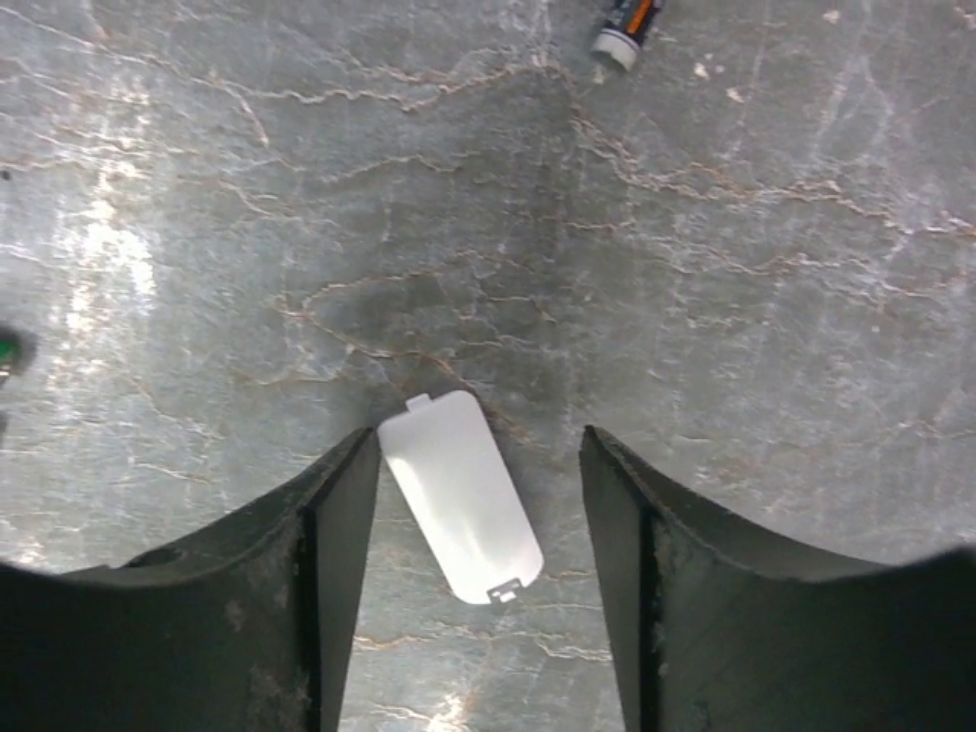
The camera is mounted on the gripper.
The left/right displacement of the dark labelled battery relative to the tool tip is 3 cm right.
Along the gripper's pointing direction, the dark labelled battery lies ahead of the fingertips by 5 cm.
